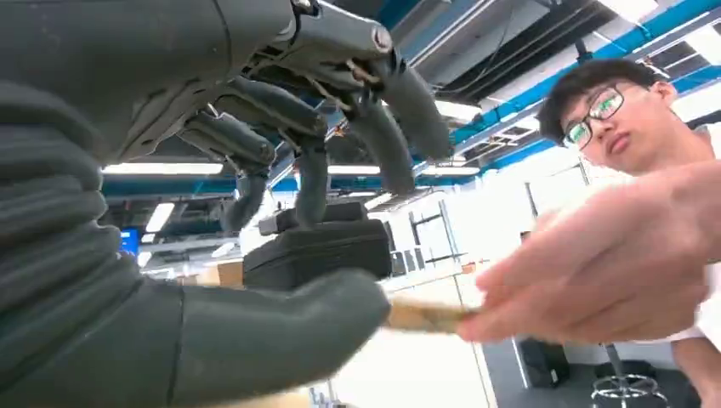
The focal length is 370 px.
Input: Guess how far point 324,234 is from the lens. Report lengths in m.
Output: Estimated at 0.619m.
